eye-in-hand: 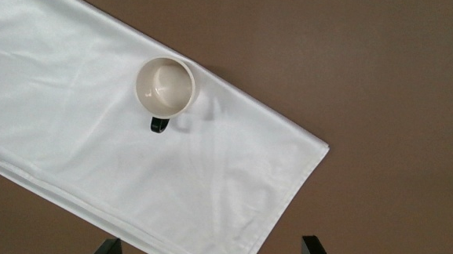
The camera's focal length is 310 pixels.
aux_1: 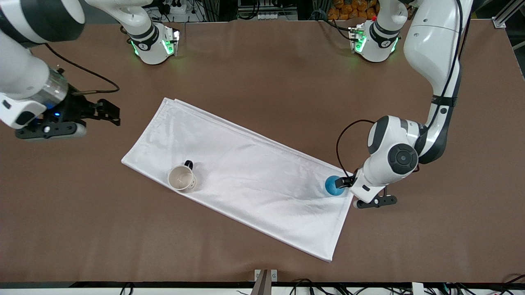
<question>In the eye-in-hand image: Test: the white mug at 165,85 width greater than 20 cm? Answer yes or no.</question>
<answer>No</answer>
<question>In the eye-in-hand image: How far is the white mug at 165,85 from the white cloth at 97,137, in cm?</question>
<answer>Roughly 15.9 cm</answer>
